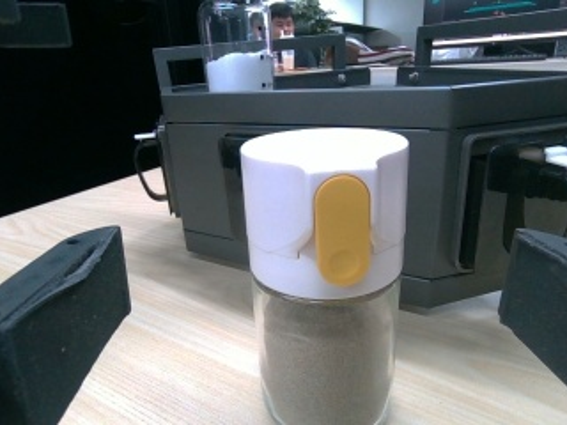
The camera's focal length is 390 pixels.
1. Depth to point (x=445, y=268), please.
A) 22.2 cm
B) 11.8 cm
A
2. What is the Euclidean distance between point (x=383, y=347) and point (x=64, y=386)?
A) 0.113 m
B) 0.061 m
A
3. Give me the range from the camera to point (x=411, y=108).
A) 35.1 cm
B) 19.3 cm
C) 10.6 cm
B
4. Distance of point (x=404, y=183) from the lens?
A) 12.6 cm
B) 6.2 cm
A
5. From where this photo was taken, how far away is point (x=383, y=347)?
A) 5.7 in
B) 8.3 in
A
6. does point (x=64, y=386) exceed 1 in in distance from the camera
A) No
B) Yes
B
